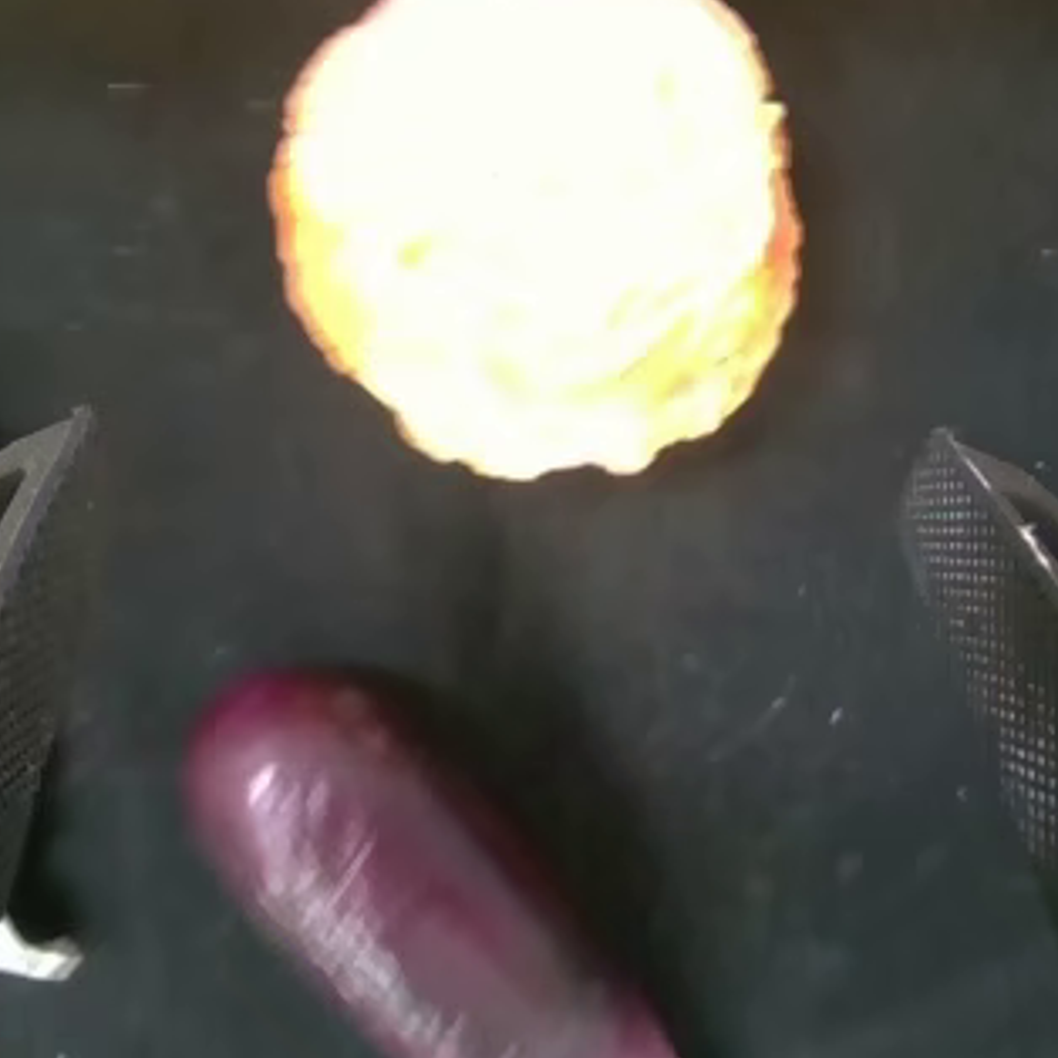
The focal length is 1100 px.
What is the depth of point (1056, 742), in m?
0.10
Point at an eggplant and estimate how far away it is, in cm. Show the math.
Location: (389, 887)
Opposite edges: (338, 998), (511, 843)
Apparent size = sqrt((511 - 338)^2 + (998 - 843)^2) = 232 px
Actual size: about 4.0 cm
Distance from the camera = focal length * actual size / apparent size = 1100 * 4.0 / 232 = 19.0 cm
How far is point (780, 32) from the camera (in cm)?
17.7
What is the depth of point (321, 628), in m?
0.21
